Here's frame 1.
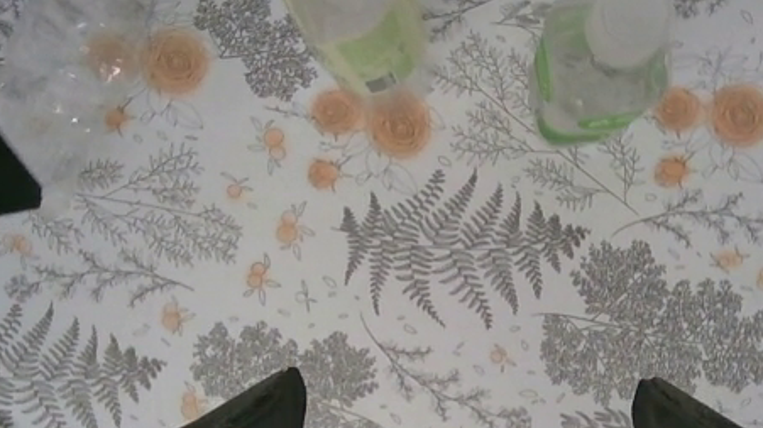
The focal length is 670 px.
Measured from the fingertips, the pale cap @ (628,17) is 185 mm away.
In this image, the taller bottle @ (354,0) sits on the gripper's left.
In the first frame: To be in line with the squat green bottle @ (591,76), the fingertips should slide 53 mm to the right.
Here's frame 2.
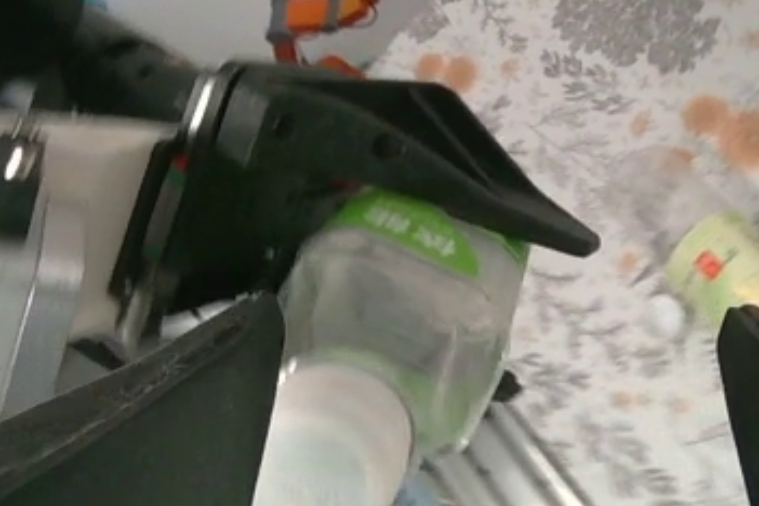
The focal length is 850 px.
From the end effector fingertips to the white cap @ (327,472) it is 45 mm.
